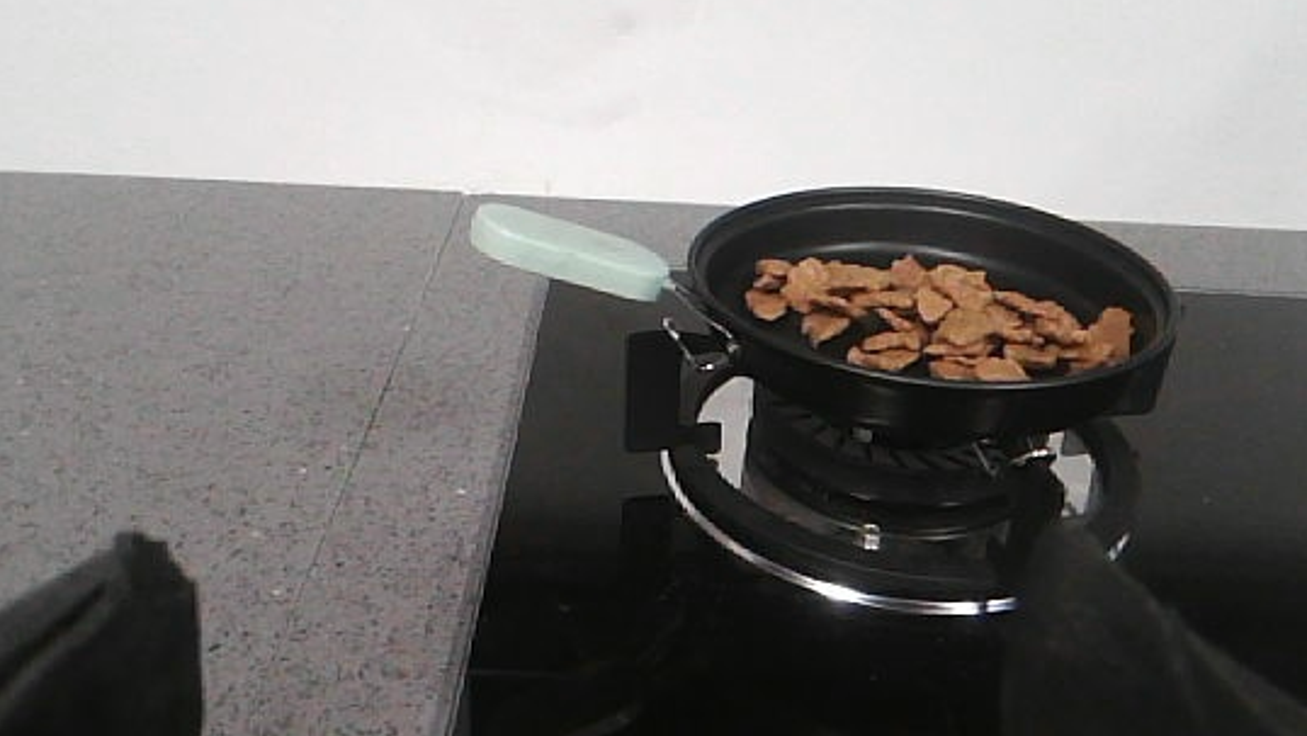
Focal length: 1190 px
the pale-green handle at pixel (552, 246) depth from viewpoint	14 inches
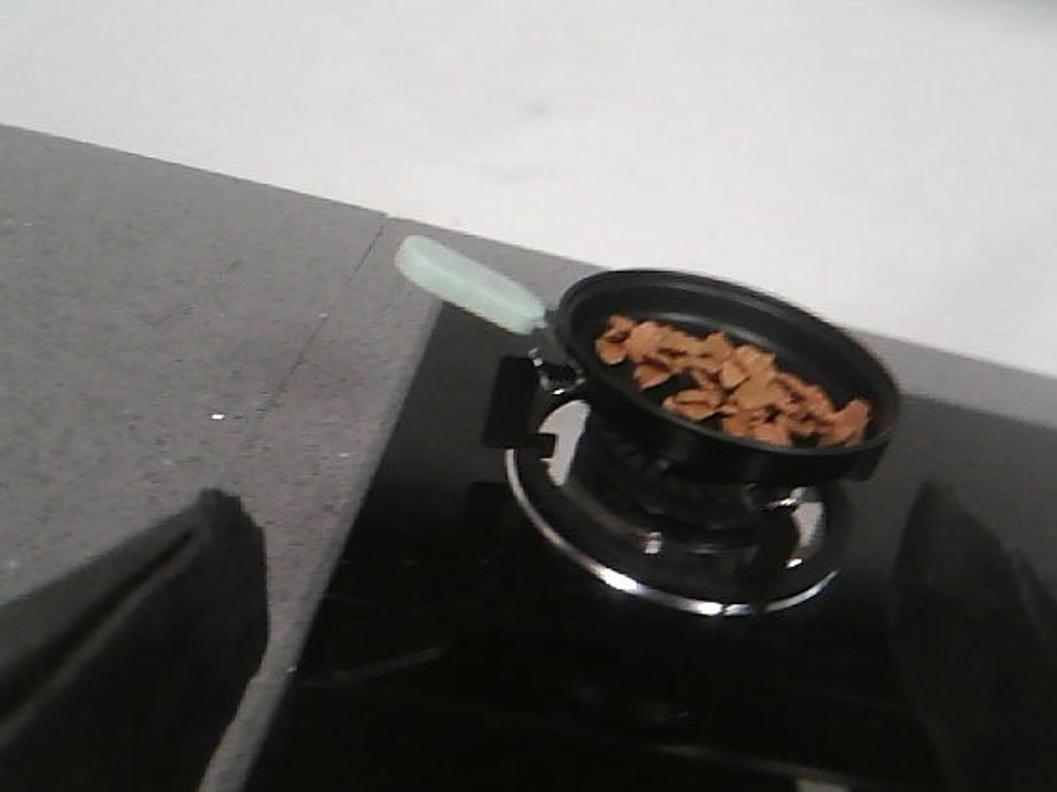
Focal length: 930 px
the pale-green handle at pixel (451, 275) depth from viewpoint	14 inches
